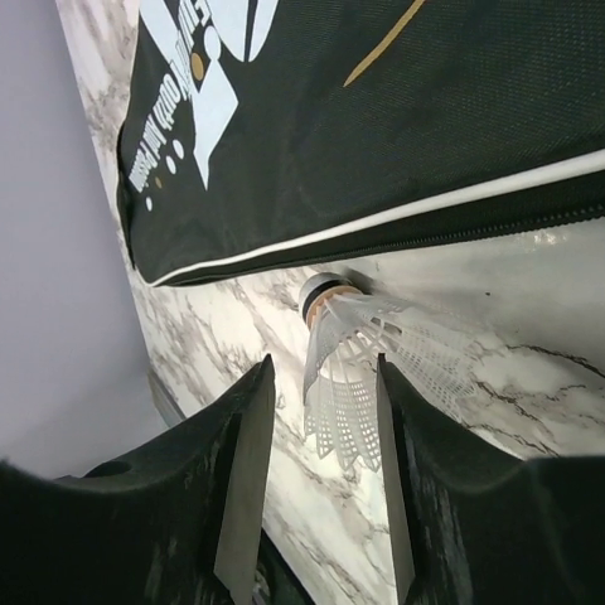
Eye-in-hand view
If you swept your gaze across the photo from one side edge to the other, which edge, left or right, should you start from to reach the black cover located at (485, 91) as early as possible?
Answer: right
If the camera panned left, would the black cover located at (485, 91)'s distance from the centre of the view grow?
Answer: yes
